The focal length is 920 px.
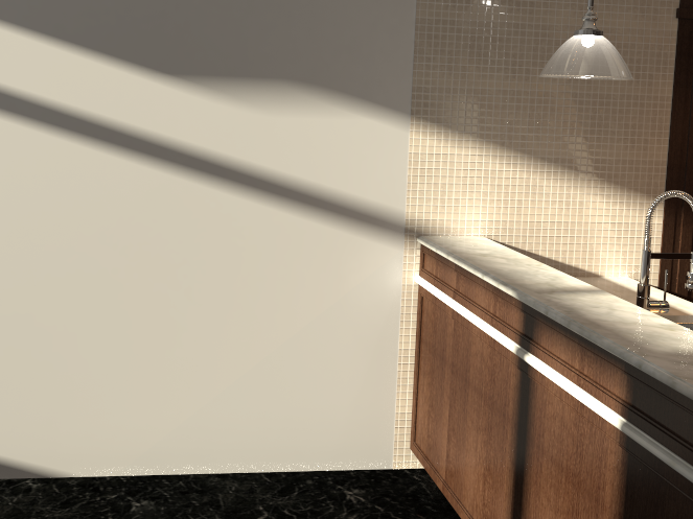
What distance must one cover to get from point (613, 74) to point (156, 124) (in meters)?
1.86

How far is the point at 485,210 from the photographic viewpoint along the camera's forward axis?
4.26 meters

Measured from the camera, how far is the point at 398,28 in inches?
158

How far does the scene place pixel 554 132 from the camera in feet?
14.0

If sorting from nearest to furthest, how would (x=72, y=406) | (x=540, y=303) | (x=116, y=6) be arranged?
(x=540, y=303) → (x=116, y=6) → (x=72, y=406)

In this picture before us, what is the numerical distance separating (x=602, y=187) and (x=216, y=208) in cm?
179

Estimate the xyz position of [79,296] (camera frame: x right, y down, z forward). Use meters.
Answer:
(-1.15, 0.16, 3.94)

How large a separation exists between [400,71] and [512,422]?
1.63m

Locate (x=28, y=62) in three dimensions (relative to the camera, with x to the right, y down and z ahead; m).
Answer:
(-1.32, -0.82, 3.70)

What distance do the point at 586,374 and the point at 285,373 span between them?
5.79ft

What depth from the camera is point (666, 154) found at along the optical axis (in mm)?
4400

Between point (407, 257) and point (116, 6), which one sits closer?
point (116, 6)

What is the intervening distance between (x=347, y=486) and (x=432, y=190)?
4.46ft

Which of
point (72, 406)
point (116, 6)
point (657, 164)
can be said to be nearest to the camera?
point (116, 6)

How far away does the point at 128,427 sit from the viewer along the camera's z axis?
161 inches

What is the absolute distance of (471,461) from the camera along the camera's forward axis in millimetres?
3635

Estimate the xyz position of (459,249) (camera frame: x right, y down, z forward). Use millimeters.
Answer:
(469, -47, 3906)

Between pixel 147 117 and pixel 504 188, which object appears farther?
pixel 504 188

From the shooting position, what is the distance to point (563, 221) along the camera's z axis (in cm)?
435

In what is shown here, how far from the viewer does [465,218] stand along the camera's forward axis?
13.9 feet

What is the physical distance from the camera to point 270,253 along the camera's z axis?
4.08 metres

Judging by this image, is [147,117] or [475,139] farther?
[475,139]

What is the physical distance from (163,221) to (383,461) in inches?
59.4
